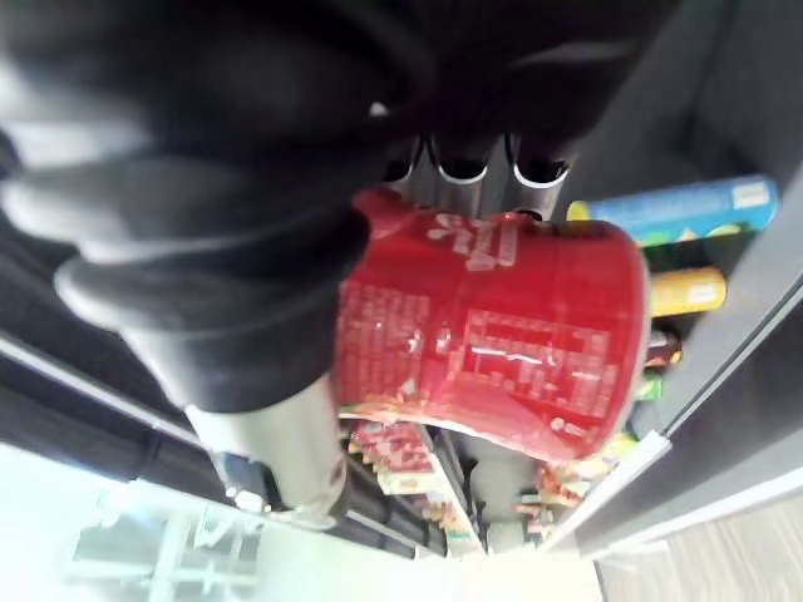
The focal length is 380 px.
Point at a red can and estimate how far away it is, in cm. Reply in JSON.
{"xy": [503, 337], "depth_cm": 8.6}
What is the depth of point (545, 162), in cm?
11.4
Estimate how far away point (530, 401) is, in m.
0.088
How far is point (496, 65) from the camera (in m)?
0.068
